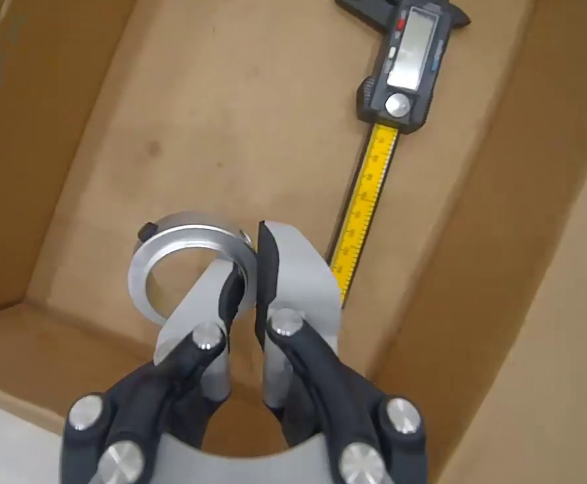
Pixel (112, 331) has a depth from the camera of 16.2 cm.
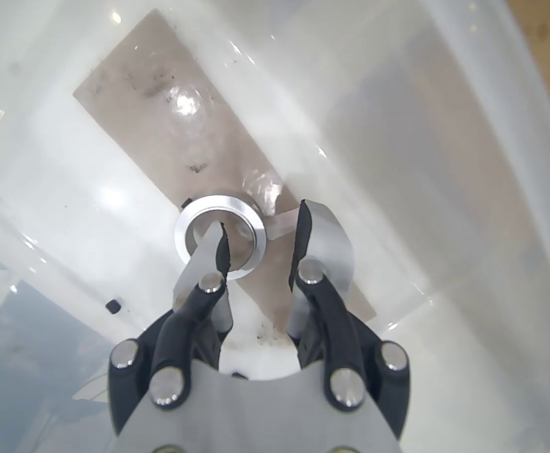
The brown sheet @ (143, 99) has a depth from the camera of 11.1 cm.
